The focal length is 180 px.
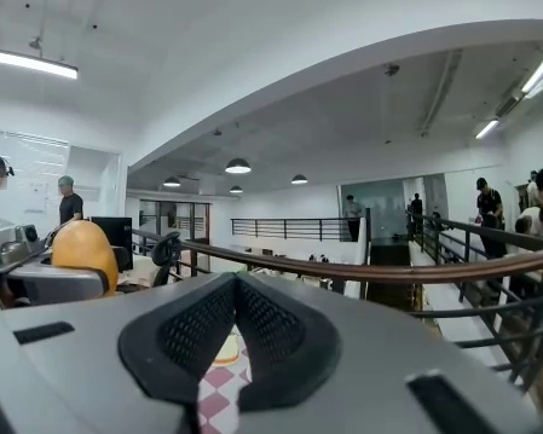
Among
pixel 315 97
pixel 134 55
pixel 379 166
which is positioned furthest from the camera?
pixel 379 166

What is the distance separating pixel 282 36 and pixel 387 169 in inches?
229.93

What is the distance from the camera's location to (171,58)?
1.830 metres

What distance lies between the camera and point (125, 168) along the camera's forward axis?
8.239 ft

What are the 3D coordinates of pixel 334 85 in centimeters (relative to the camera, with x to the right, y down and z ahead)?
(122.6, -227.7, 275.3)

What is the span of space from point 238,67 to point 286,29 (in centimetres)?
49.5

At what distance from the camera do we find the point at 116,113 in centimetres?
223.0

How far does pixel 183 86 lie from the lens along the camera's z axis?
5.504 feet

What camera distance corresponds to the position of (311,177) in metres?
6.684

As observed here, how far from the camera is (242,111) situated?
4.457ft

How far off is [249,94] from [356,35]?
2.669 feet

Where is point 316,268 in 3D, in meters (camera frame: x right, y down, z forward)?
(0.250, 0.289, 1.032)

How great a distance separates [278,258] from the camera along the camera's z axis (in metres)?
1.196

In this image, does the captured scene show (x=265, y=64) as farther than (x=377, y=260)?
No

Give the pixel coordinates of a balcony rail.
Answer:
(290, 230)

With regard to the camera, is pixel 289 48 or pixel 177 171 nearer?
pixel 289 48

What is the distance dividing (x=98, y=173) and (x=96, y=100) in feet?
4.466

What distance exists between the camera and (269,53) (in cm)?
104.5
